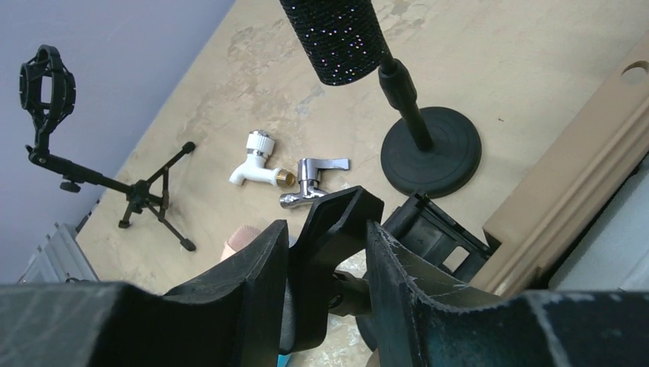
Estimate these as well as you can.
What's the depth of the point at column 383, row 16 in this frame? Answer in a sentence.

The point at column 383, row 16 has a depth from the camera of 48.9 cm.

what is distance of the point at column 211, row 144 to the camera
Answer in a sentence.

Looking through the camera, the point at column 211, row 144 is about 56.5 cm away.

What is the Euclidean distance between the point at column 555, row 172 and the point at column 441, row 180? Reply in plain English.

Straight-line distance, the point at column 555, row 172 to the point at column 441, row 180: 18.8 cm.

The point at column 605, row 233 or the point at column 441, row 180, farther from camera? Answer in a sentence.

In terms of distance to the camera, between the point at column 605, row 233 and the point at column 441, row 180 the larger belongs to the point at column 441, row 180.

